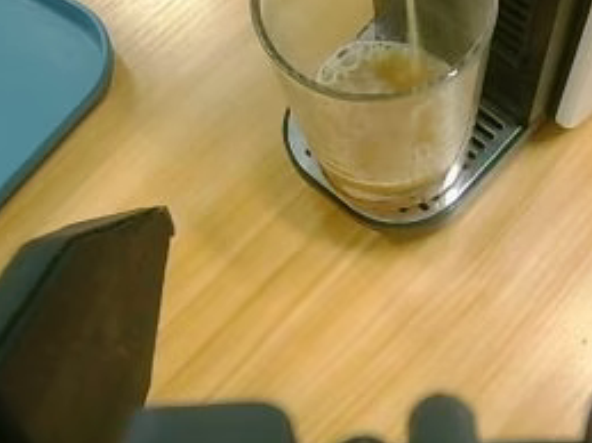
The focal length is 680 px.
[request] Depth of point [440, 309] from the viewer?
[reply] 0.269 m.
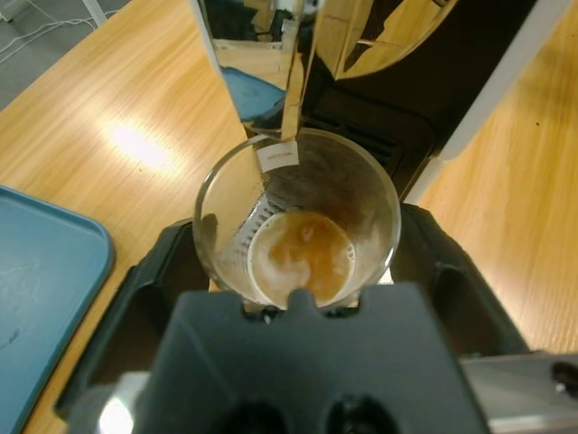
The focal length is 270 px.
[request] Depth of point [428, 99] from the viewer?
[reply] 0.078 m.
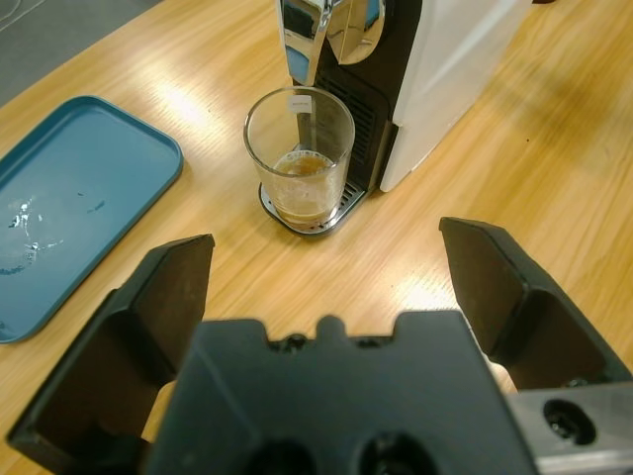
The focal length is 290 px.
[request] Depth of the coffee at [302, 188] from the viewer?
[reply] 0.199 m.
